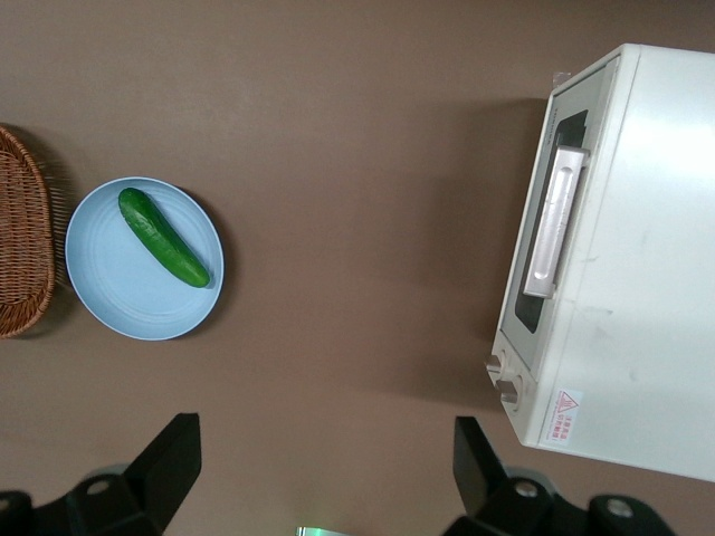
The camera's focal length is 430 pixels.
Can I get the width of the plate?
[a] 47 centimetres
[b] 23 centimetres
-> [b]
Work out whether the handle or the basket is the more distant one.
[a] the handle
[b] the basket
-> [b]
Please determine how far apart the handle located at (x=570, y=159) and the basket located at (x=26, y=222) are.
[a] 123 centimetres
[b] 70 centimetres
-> [b]
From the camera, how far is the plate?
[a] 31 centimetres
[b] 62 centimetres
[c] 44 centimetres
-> [b]
